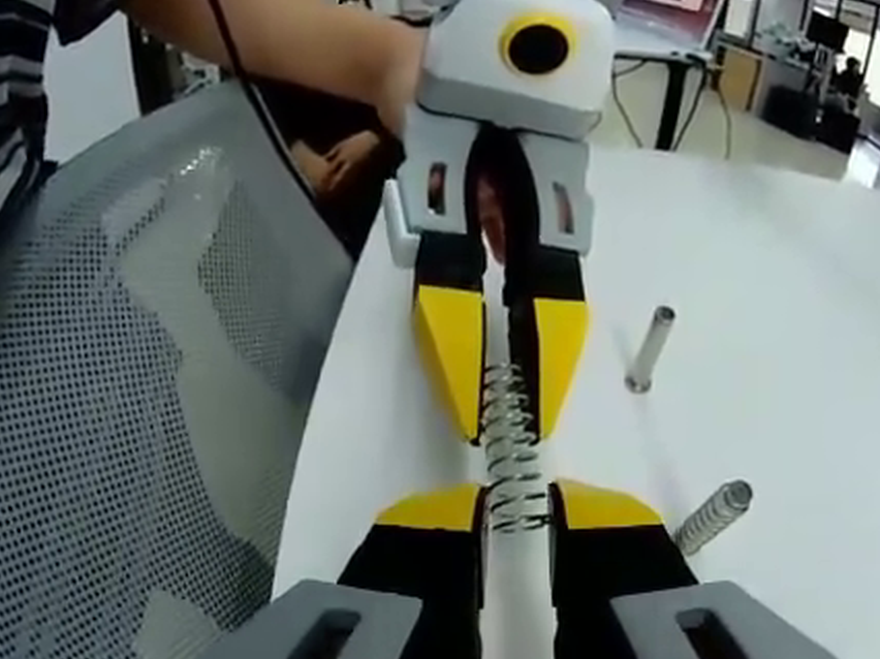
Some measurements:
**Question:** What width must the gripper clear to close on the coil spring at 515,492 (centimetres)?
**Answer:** The coil spring at 515,492: about 1.5 centimetres.

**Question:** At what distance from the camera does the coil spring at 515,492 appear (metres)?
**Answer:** Approximately 0.119 metres.

